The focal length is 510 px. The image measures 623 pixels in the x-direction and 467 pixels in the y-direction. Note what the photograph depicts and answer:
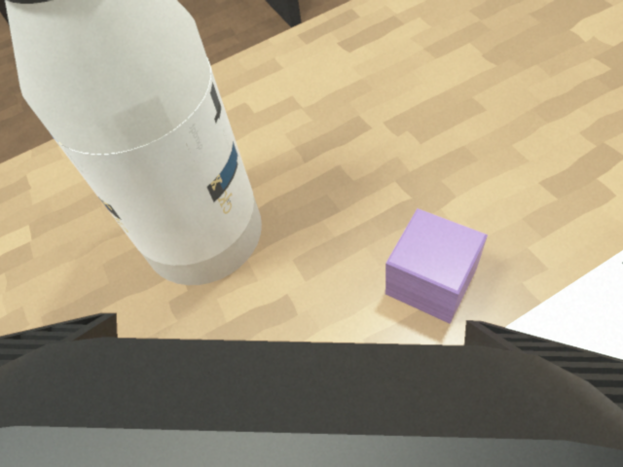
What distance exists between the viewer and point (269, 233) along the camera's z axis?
0.630 feet

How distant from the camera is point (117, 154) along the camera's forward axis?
124 millimetres

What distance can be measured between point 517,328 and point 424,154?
76mm

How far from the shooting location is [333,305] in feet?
0.567

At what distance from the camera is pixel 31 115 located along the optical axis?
153.9 centimetres

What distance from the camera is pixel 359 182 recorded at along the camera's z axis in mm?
200

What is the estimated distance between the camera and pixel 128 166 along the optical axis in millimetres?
128

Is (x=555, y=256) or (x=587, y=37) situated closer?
(x=555, y=256)

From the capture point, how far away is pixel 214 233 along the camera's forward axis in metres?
0.162

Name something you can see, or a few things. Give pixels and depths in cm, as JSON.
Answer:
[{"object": "bottle", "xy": [141, 126], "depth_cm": 11.9}, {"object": "cube", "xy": [433, 265], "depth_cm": 15.2}]

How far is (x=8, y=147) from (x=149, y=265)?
5.113 feet

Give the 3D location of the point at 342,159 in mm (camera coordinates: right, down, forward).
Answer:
(12, -30, 208)

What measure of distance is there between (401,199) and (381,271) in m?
0.032

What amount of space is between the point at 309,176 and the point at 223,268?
0.174 ft

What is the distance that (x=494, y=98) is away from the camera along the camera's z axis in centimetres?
21.6

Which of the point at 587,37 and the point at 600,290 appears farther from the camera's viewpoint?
the point at 587,37

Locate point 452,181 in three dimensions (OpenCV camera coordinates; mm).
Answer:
(53, -20, 195)
